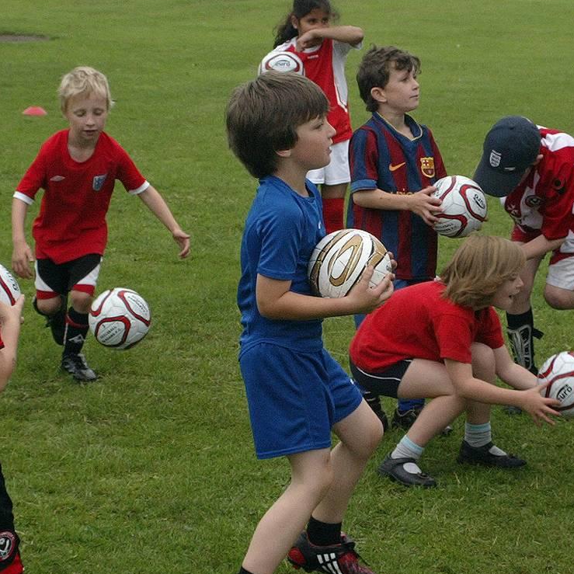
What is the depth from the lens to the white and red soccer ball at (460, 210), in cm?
622.3
